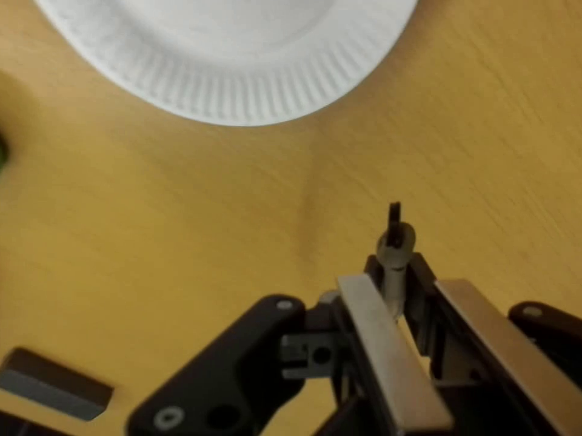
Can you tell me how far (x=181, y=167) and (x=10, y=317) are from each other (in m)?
0.33

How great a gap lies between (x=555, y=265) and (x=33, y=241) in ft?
1.62

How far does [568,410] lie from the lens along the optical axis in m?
0.07

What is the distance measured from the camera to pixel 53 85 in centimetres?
32.7

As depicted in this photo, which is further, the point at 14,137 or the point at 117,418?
the point at 117,418

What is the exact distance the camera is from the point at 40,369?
53.3cm

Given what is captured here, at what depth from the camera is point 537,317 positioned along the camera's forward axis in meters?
0.12

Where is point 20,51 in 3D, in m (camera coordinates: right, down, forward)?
(-0.183, -0.113, 0.311)

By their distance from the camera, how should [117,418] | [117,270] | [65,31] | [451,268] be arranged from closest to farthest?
[65,31] < [451,268] < [117,270] < [117,418]

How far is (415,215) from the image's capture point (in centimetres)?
37.3

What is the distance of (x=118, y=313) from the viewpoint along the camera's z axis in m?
0.51

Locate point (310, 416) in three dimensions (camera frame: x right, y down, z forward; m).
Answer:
(0.025, 0.261, 0.581)

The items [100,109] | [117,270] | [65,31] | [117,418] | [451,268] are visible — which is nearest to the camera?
[65,31]

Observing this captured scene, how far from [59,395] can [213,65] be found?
46.0cm

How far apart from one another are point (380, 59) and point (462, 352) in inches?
8.17

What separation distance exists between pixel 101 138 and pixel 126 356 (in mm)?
332

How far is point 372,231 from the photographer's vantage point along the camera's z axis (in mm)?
389

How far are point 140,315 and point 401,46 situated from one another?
1.301ft

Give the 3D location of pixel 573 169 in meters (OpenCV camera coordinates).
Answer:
(0.217, -0.037, 0.332)

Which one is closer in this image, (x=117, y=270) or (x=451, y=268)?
(x=451, y=268)

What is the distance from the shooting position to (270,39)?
287 mm

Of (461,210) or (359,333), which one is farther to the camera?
(461,210)

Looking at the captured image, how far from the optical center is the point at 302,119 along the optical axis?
324 millimetres
